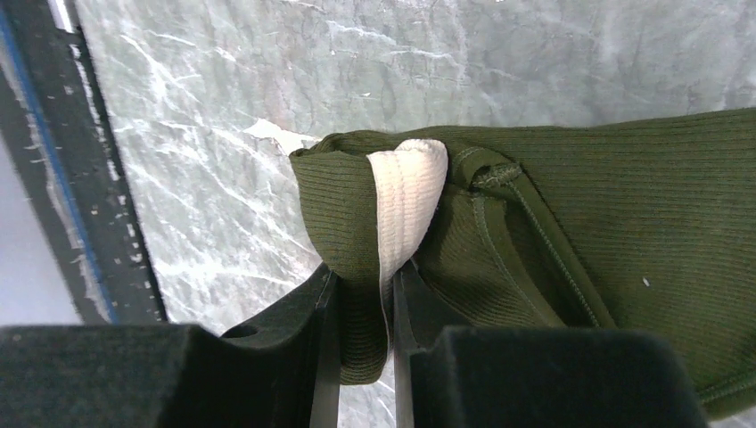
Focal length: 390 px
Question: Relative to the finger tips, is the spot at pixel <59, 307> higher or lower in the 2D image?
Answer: lower

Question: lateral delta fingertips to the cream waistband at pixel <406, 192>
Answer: 1.2 centimetres to the right

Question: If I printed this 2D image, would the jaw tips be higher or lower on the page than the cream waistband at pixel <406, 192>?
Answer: lower

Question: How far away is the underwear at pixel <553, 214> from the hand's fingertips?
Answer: 6.8 centimetres

